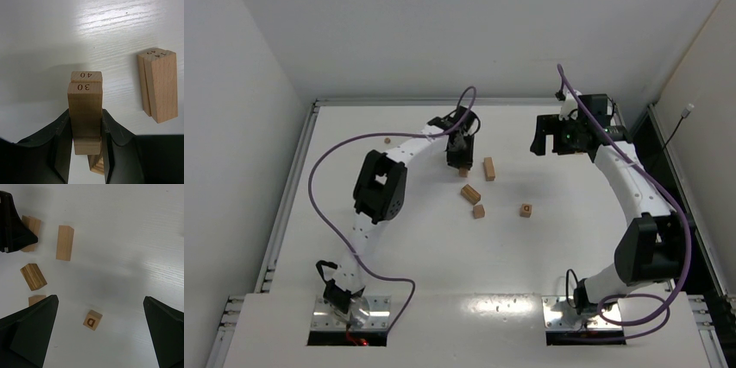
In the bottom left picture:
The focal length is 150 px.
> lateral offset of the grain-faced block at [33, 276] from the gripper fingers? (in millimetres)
My estimate is 156 millimetres to the left.
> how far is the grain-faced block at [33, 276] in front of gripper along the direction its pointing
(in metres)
0.151 metres ahead.
